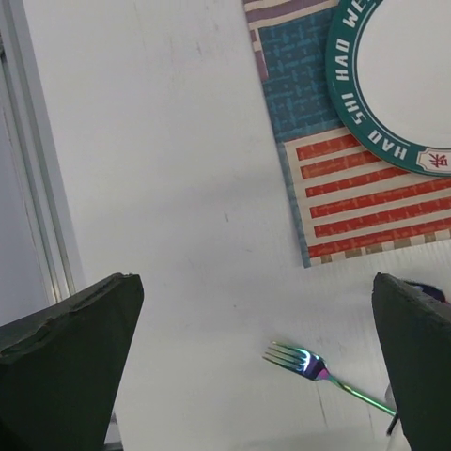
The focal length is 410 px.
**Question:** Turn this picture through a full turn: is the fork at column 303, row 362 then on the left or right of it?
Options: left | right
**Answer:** right

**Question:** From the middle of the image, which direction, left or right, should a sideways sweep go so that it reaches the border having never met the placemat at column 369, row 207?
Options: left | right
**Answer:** left

